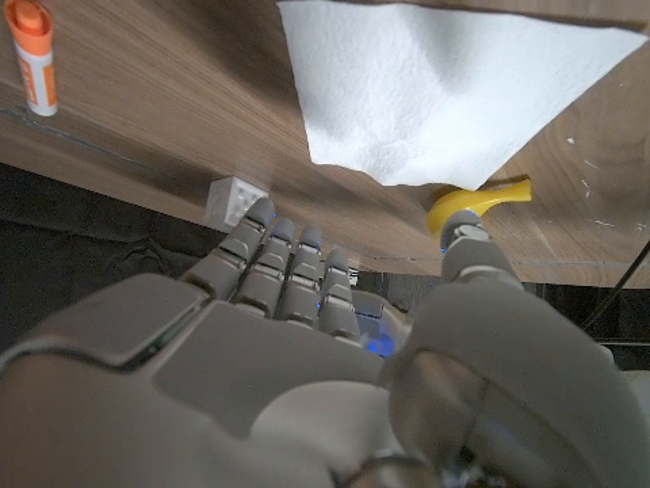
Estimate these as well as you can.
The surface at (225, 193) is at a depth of 0.362 m.
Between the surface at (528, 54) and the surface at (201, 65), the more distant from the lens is the surface at (201, 65).
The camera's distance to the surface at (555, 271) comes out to 0.545 m.
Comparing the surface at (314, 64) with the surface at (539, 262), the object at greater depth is the surface at (539, 262).
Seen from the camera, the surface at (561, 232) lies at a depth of 0.365 m.
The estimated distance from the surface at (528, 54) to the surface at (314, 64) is 0.105 m.
